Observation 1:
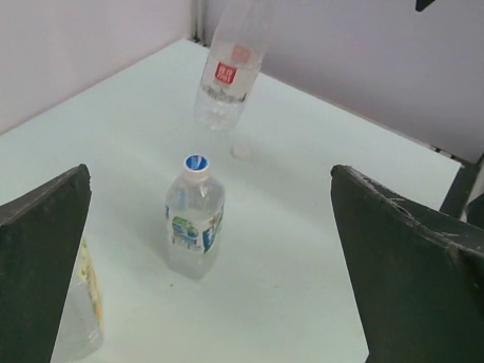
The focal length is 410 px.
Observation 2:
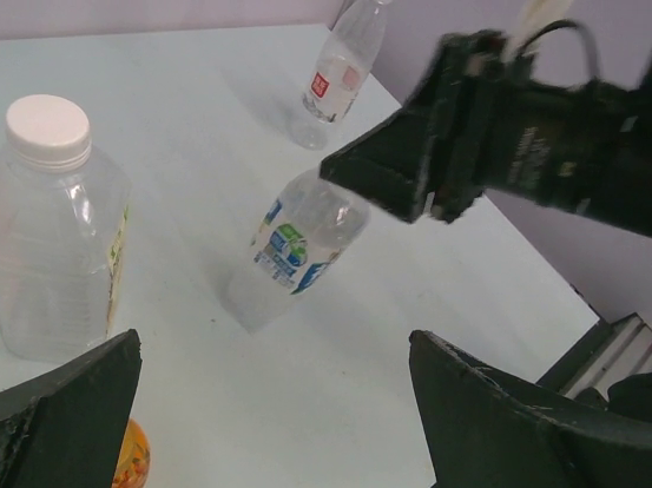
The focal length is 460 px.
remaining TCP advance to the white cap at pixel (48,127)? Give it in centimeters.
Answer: About 12.6 cm, forward only.
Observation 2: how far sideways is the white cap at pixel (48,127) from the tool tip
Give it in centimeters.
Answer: 11.3 cm left.
